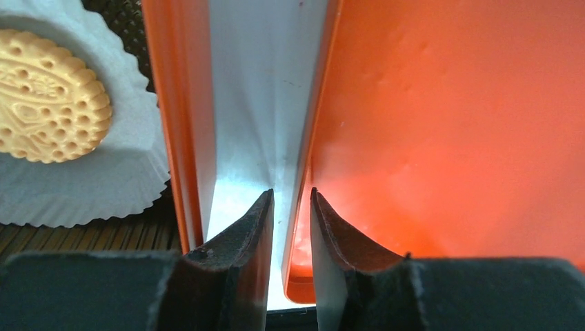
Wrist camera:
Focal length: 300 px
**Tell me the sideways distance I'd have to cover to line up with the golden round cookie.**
8.2 cm to the left

